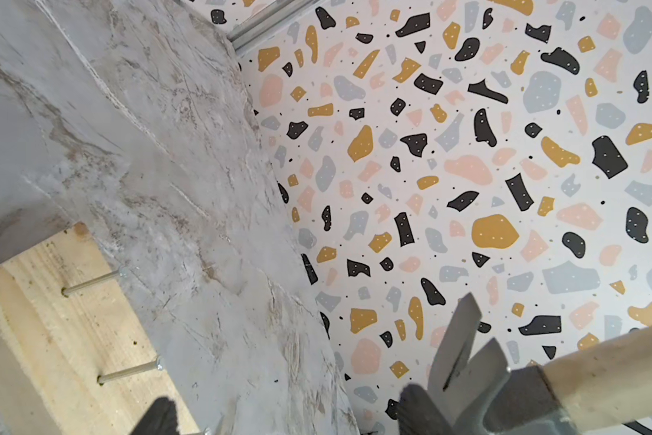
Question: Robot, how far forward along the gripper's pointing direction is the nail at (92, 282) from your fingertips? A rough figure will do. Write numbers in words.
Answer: eleven centimetres

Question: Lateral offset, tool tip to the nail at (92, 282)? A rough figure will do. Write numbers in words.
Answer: ten centimetres to the left

